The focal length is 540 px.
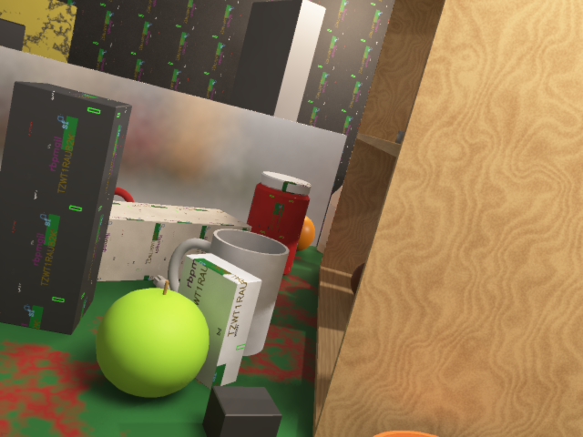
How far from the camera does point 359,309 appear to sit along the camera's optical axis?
1.182ft

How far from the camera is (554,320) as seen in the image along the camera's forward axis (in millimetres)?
354

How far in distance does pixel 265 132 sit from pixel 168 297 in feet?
2.587

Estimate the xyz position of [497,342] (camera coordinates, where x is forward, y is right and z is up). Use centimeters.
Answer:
(35.9, 13.8, -8.3)

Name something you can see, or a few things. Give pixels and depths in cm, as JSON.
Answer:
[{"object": "box", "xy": [221, 311], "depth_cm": 41.1}, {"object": "jar", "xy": [280, 210], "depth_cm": 71.6}, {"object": "block", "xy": [240, 412], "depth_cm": 34.2}]

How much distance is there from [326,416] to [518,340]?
140 millimetres

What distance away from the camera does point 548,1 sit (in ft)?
1.049

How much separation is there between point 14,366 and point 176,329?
12.4 centimetres

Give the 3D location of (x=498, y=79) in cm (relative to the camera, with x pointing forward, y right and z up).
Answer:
(32.9, 12.7, 8.5)

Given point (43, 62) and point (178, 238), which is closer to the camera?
point (178, 238)

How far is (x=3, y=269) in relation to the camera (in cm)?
42.5

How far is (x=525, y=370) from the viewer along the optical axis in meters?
0.361

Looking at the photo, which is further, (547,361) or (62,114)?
(62,114)

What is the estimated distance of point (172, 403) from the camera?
38.7cm

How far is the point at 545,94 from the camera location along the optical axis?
32.9 centimetres

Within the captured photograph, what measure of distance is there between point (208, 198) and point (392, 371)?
0.795m

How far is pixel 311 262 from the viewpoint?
868 mm
